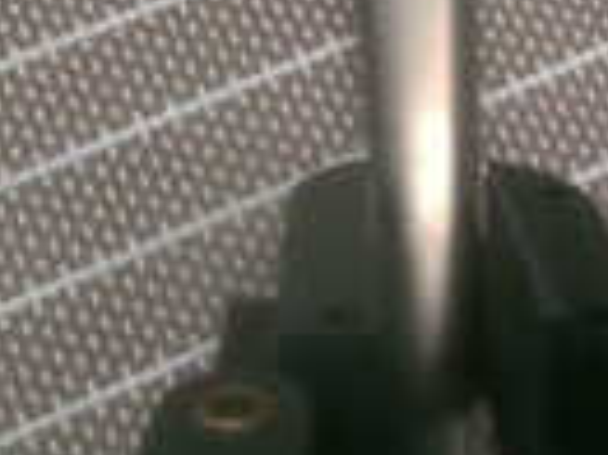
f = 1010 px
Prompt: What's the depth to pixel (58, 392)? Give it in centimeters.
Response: Estimated at 10.7cm.

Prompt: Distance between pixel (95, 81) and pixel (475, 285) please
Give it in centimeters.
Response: They're about 4.9cm apart.

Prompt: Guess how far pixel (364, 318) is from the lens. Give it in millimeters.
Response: That's 75mm.

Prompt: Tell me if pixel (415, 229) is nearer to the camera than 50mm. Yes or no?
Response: no

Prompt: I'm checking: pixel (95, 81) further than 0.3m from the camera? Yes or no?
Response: no

